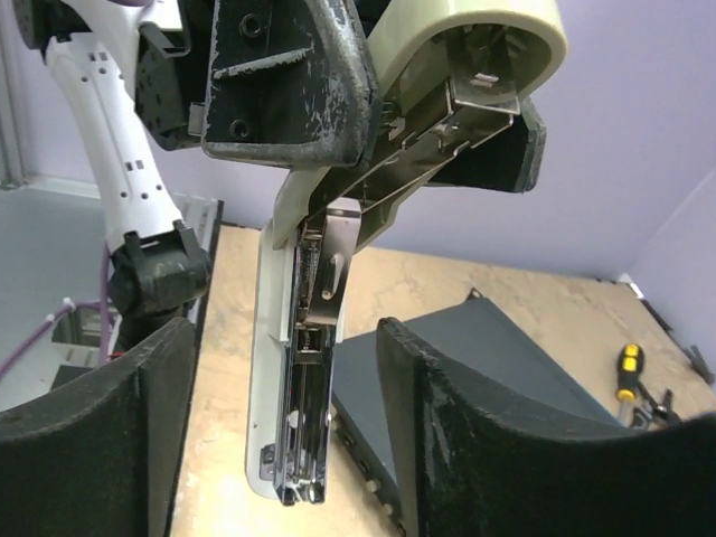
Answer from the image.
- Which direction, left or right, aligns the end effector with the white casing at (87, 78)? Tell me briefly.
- Left.
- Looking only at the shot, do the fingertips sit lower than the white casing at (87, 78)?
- Yes.
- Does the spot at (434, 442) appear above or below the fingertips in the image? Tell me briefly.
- In the image, the spot at (434, 442) is below the fingertips.
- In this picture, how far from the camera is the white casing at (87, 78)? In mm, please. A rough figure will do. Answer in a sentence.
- The depth is 422 millimeters.
